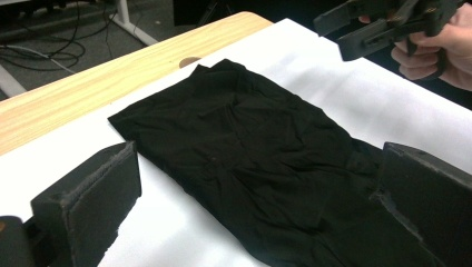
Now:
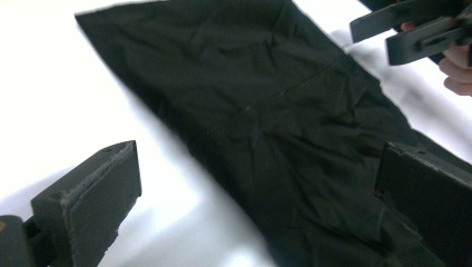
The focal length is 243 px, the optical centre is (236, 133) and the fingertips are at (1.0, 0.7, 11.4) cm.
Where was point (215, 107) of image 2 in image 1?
[194, 161]
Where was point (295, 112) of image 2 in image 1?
[248, 152]
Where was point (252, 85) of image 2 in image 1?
[220, 138]
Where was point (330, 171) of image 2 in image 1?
[275, 187]
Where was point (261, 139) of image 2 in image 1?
[225, 175]
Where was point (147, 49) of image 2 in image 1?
[152, 130]
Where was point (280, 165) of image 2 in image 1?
[239, 189]
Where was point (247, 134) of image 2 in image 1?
[215, 174]
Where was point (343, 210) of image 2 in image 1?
[287, 210]
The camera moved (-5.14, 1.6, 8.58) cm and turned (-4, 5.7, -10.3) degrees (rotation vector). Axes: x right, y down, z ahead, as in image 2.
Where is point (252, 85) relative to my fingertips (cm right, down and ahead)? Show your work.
Match in image 1: (220, 138)
Lens distortion: small
Corrected for the turn = (220, 138) rotated by (4, -5.7, 10.3) degrees = (196, 116)
Disparity in x = 196 - 252 = -56 px
Pixels from centre = 196 - 236 = -40 px
Depth = (focal length × move right - pixels from centre × move ahead) / disparity = (243 × (-5.14) - (-40) × 8.58) / (-56) = (-1249.02 - (-343.2)) / (-56) = -905.82 / (-56) = 16.2 cm
Right of the camera = (x - centre x) × depth / focal length = (252 - 236) × 16.2 / 243 = 1.1 cm
Down from the camera = (y - centre y) × depth / focal length = (85 - 133) × 16.2 / 243 = -3.2 cm
From the fingertips = (right, down, depth) - fingertips = (1.1, -3.2, 16.2) - (1.0, 0.7, 11.4) = (0.1, -3.9, 4.8) cm
Between the fingers? no
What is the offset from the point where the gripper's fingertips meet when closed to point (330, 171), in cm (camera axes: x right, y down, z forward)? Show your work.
Match in image 1: (275, 187)
Lens distortion: small
Corrected for the turn = (275, 187) rotated by (4, -5.7, 10.3) degrees = (242, 173)
Disparity in x = 242 - 330 = -88 px
Pixels from centre = 242 - 236 = 6 px
Depth = (focal length × move right - pixels from centre × move ahead) / disparity = (243 × (-5.14) - 6 × 8.58) / (-88) = (-1249.02 - 51.48) / (-88) = -1300.5 / (-88) = 14.8 cm
Right of the camera = (x - centre x) × depth / focal length = (330 - 236) × 14.8 / 243 = 5.7 cm
Down from the camera = (y - centre y) × depth / focal length = (171 - 133) × 14.8 / 243 = 2.3 cm
From the fingertips = (right, down, depth) - fingertips = (5.7, 2.3, 14.8) - (1.0, 0.7, 11.4) = (4.7, 1.6, 3.4) cm
Between the fingers? no
